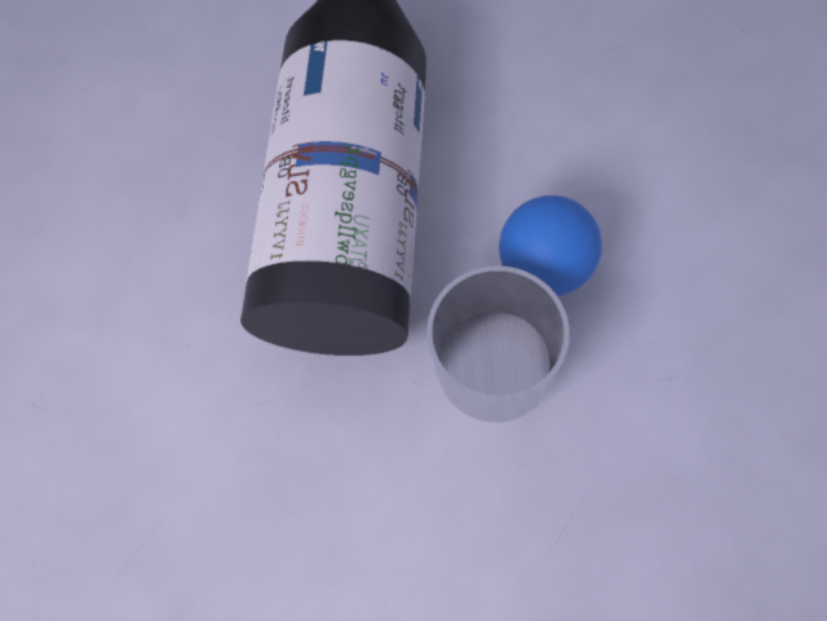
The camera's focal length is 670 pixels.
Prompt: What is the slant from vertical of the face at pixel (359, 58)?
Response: approximately 74 deg

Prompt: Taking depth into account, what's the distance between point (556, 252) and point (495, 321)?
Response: approximately 4cm

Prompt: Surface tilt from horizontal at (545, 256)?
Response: approximately 38 deg

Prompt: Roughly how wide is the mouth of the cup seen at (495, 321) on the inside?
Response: approximately 4cm

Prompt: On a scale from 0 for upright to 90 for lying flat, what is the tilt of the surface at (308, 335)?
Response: approximately 0 deg

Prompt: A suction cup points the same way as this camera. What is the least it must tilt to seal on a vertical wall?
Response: approximately 69 deg

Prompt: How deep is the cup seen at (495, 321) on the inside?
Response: approximately 4cm

